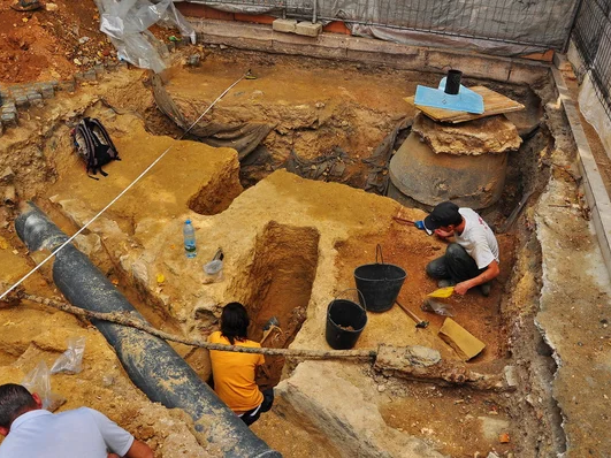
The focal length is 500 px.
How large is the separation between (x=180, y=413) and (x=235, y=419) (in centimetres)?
42

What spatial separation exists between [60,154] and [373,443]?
5.54 meters

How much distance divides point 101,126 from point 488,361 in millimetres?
5578

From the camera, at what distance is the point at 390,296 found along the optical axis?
15.0 ft

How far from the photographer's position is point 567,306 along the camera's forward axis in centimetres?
386

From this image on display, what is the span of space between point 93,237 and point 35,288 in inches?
30.9

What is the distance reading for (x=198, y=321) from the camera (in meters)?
4.96

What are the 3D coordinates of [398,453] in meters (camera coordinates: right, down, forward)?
(0.64, 1.55, 3.44)

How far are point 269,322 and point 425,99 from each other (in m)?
3.63

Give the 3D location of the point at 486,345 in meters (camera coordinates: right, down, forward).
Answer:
(1.65, 1.07, 4.56)

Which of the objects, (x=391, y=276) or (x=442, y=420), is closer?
(x=442, y=420)

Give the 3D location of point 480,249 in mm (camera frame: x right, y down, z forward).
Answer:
(1680, 193, 4787)

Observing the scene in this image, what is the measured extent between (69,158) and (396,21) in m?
5.74

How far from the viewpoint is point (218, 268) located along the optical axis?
5.03m

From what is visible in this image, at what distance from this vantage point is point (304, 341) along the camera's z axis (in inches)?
174

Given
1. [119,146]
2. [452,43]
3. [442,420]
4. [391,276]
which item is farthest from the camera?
[452,43]

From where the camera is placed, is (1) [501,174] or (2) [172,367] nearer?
(2) [172,367]

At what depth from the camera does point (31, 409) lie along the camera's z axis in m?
2.99

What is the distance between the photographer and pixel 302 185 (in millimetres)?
6348

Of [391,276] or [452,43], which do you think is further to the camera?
[452,43]

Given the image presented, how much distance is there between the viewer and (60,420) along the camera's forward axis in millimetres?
2885

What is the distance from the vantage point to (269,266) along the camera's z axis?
6.08 m

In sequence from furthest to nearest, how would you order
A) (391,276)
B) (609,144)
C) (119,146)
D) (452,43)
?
(452,43), (119,146), (609,144), (391,276)
